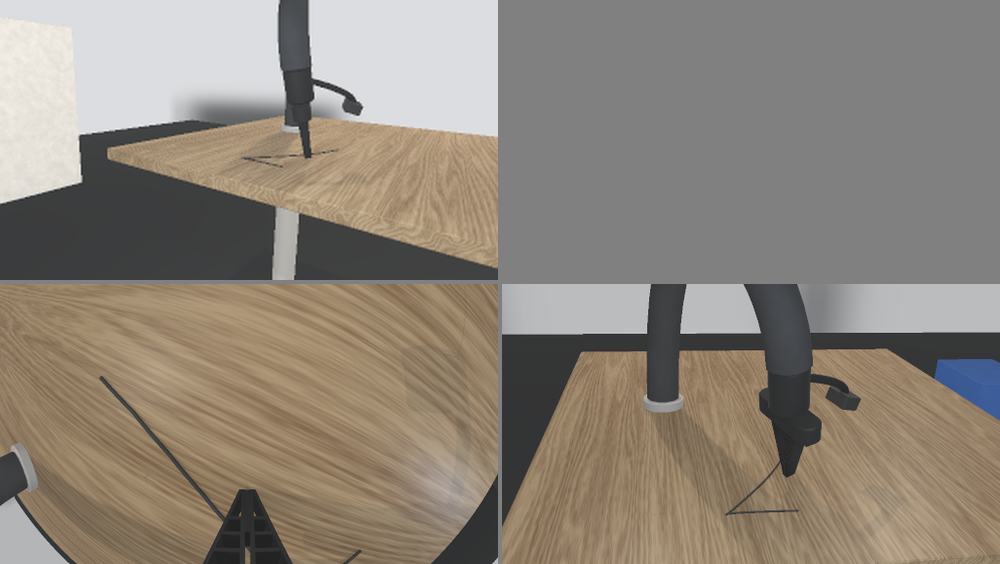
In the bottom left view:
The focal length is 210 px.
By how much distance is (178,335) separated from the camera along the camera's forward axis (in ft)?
0.384

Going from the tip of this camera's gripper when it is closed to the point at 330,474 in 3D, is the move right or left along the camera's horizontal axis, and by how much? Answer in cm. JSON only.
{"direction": "right", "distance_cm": 5.5}

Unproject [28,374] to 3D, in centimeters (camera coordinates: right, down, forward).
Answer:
(-29.7, -6.7, 15.5)

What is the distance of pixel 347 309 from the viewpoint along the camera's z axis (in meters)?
0.098

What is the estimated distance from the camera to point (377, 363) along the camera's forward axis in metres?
0.103

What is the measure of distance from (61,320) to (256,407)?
0.219m

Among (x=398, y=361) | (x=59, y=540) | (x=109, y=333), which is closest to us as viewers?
(x=398, y=361)

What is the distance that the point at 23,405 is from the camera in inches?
6.73

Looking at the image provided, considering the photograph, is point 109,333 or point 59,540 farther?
point 59,540

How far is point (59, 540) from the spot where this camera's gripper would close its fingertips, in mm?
478

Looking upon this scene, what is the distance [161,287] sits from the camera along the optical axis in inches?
4.31

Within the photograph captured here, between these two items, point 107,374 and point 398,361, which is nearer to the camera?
point 398,361

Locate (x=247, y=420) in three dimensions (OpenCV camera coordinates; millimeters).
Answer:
(-1, -2, 124)

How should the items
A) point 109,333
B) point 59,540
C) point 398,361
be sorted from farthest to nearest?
point 59,540
point 109,333
point 398,361

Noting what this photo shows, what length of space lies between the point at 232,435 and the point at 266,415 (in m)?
0.025

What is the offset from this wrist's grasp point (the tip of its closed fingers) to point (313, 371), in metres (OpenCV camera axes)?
(0.038, -0.081, -0.025)

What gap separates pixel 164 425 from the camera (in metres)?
0.134

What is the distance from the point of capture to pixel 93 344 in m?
0.128

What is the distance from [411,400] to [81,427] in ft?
0.892

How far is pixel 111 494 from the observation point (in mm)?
165

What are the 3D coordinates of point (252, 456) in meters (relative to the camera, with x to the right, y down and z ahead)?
(0.003, 0.021, 0.130)

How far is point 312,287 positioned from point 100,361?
0.534 ft

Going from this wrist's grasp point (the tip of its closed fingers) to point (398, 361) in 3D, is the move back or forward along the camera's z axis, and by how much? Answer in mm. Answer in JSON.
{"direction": "back", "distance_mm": 36}

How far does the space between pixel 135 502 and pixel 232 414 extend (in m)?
0.129

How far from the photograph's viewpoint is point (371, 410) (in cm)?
11.0

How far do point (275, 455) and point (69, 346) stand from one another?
0.211 metres
